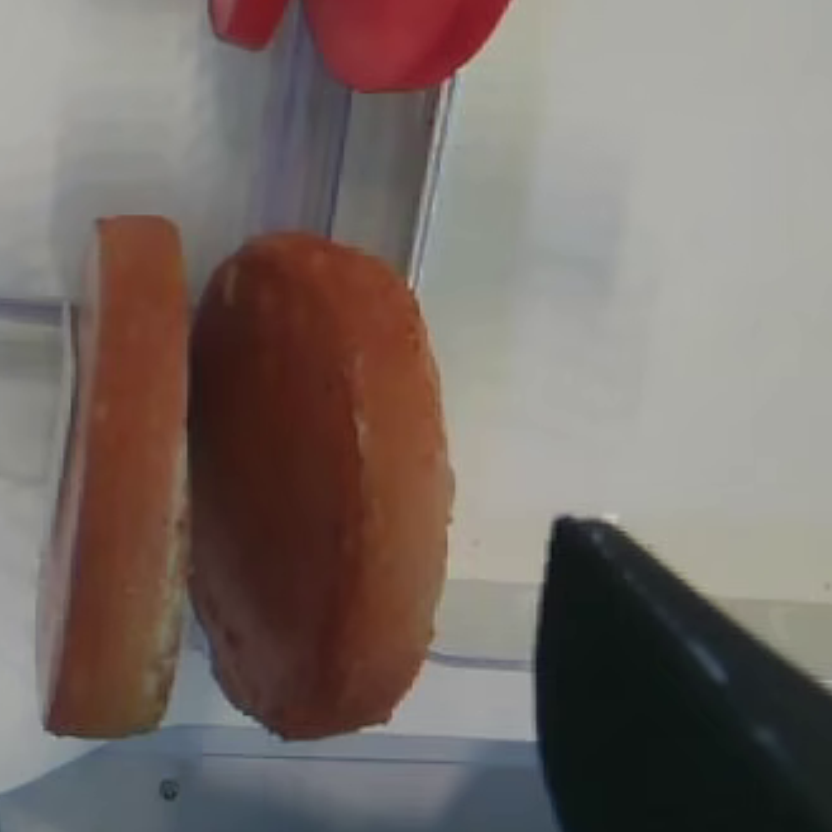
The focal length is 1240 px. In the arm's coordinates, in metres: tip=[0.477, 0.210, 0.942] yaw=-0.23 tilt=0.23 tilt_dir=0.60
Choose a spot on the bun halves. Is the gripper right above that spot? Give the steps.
Bun halves: at (254, 474)
Where the gripper would land: (174, 369)
Offset right in the image ≈ 0.019 m
Offset up in the image ≈ -0.032 m
Image right, in the arm's axes = (cos(yaw), sin(yaw)) = (cos(-0.23), sin(-0.23)) = (0.974, -0.228)
Image up, in the arm's axes = (-sin(yaw), cos(yaw)) = (0.228, 0.974)
Move = offset right · image right + offset up · image up = 0.019 · (0.974, -0.228) + (-0.032) · (0.228, 0.974) = (0.011, -0.036) m
New position = tip + move = (0.477, 0.210) + (0.011, -0.036) = (0.488, 0.174) m
Distance to move = √(0.011² + (-0.036)²) = 0.038 m
Lined up (within 0.02 m)? 0.038 ≥ 0.02, so no
